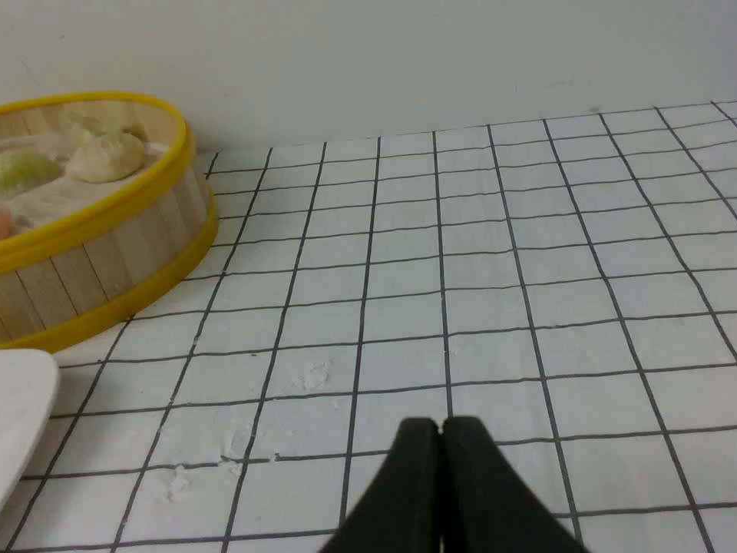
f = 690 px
Depth reading at the spot at (143, 237) in centimeters? About 41.8 cm.
Depth reading at the spot at (143, 214) in centimeters? About 41.2 cm.
Depth reading at the spot at (725, 222) in centimeters? About 43.7 cm.
Depth reading at the spot at (294, 431) in centimeters? About 33.8 cm.
Depth reading at the spot at (225, 273) in centimeters? About 45.8 cm.
